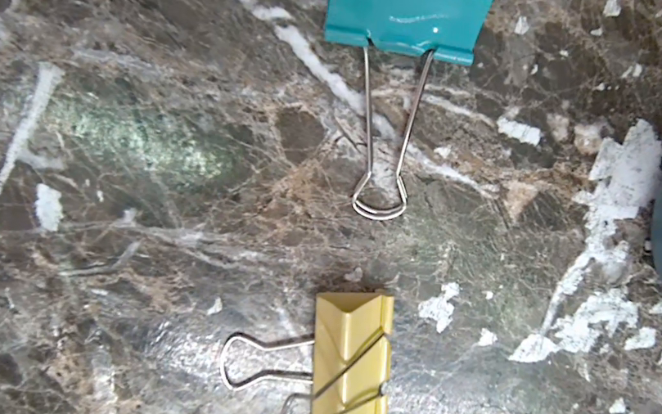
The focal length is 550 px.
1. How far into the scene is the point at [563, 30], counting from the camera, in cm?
About 19.0 cm
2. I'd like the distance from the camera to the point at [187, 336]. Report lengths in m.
About 0.201 m
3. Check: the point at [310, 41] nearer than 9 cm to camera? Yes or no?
No
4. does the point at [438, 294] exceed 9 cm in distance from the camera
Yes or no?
Yes
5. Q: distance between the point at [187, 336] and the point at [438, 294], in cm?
About 9.0 cm
